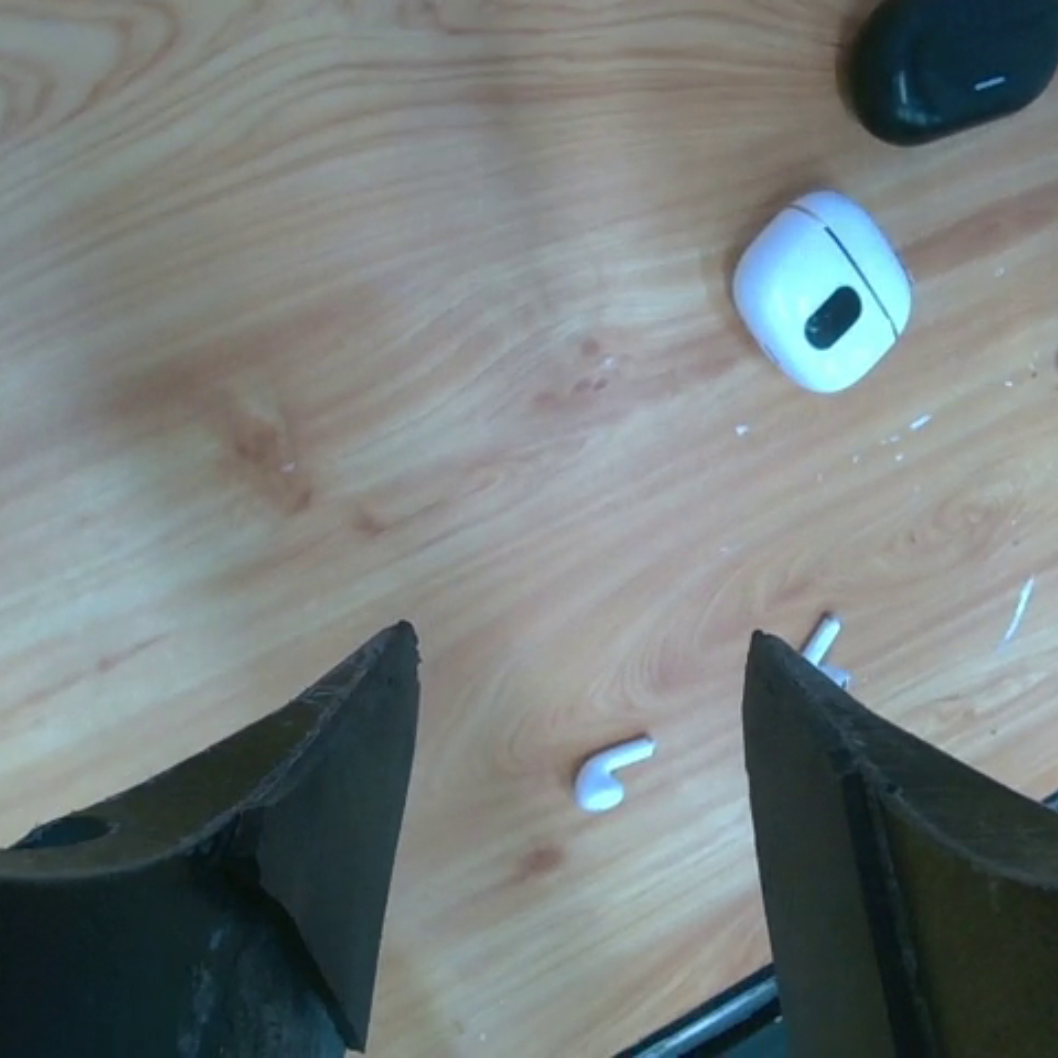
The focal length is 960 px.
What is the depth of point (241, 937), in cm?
7.1
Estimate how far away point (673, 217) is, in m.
0.261
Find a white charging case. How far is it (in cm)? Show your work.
Position in the image: (821, 276)
Endpoints: (766, 351), (883, 234)
Size in the image = √((883 − 766)² + (351 − 234)²) = 165 px
True size ≈ 4.5 cm
Distance from the camera = focal length × true size ÷ size in the image = 960 × 4.5 ÷ 165 = 26.2 cm
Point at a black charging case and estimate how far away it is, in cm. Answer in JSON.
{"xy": [951, 65], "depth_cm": 25.0}
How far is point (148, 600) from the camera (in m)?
0.246
